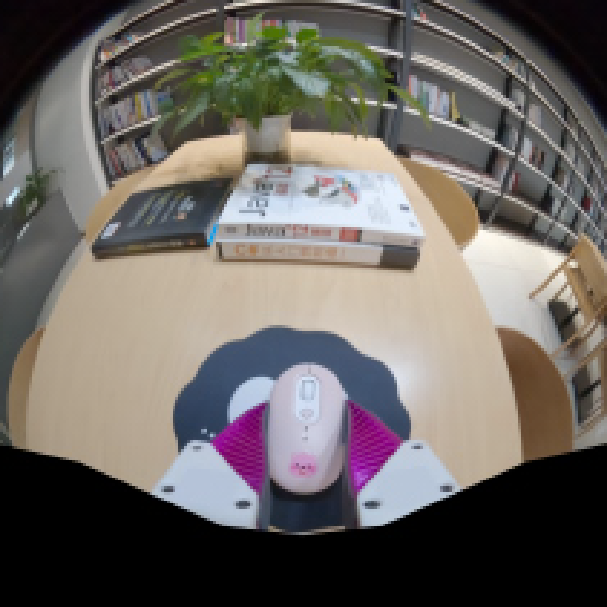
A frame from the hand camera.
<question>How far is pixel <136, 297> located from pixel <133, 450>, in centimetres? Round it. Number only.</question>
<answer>20</answer>
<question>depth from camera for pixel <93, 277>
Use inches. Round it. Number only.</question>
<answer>12</answer>
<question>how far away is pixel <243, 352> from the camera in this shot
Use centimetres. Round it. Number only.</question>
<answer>24</answer>
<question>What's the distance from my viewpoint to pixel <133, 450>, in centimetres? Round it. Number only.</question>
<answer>17</answer>
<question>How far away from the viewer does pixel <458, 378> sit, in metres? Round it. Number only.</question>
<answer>0.23</answer>
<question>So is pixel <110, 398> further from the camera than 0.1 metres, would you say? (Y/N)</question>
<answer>Y</answer>
